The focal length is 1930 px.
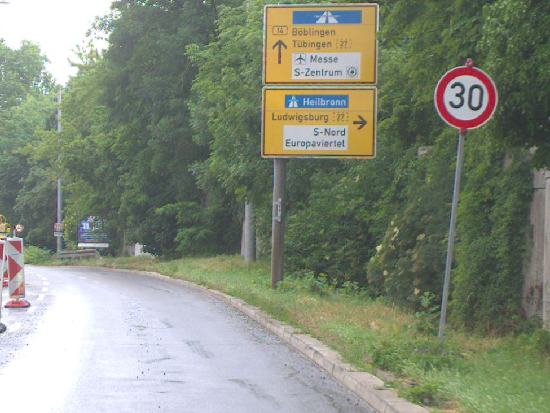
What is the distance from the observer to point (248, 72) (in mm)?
55948

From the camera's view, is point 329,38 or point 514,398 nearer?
point 514,398

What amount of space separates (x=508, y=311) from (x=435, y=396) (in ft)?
40.7

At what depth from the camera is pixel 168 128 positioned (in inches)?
2859

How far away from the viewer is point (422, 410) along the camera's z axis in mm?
14428

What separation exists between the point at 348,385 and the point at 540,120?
315cm

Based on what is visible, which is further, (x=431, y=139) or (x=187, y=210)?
(x=187, y=210)

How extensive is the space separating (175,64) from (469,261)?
37.2 m

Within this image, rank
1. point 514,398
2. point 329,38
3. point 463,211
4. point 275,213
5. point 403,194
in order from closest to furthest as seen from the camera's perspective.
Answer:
1. point 514,398
2. point 463,211
3. point 329,38
4. point 403,194
5. point 275,213

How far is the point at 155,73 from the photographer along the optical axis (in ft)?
236

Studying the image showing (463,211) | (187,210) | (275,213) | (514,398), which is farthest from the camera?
(187,210)

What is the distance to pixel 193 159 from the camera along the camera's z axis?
2851 inches

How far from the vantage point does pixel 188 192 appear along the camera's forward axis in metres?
74.2

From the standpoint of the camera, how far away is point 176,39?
6884 centimetres

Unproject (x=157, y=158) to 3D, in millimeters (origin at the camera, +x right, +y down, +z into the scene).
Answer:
(-4508, -1816, 74007)

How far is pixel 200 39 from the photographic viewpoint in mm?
69106

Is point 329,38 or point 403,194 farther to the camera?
point 403,194

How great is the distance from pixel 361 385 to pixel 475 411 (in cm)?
367

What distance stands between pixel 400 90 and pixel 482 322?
18.3 m

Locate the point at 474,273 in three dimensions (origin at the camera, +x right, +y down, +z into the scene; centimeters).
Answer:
(347, 116, 3376)

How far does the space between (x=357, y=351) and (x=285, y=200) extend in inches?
1438

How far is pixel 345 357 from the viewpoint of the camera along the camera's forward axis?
1972 centimetres

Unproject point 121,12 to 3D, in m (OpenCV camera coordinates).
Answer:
(-5.56, -6.95, 69.70)
